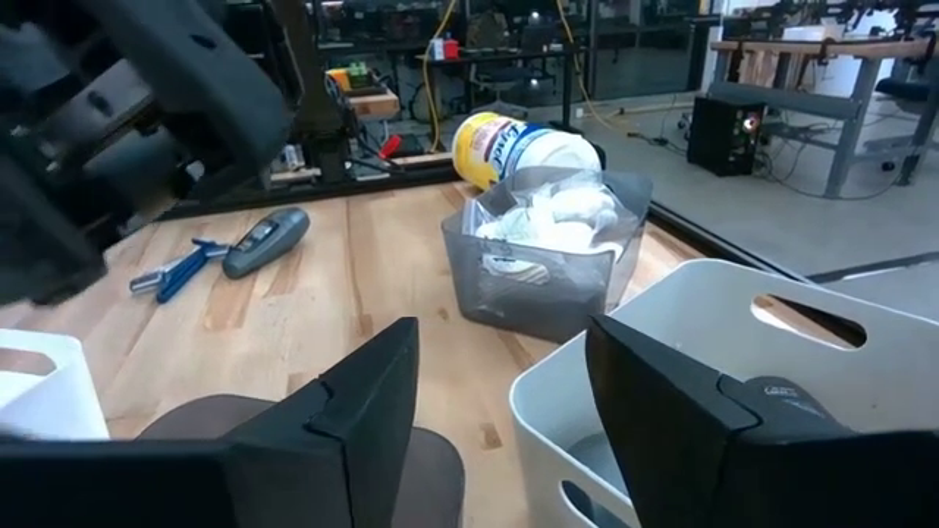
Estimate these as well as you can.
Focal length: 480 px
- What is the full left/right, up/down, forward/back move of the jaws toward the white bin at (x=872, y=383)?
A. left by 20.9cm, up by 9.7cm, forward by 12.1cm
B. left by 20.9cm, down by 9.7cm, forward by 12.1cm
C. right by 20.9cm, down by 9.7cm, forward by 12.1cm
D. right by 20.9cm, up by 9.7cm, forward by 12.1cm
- C.
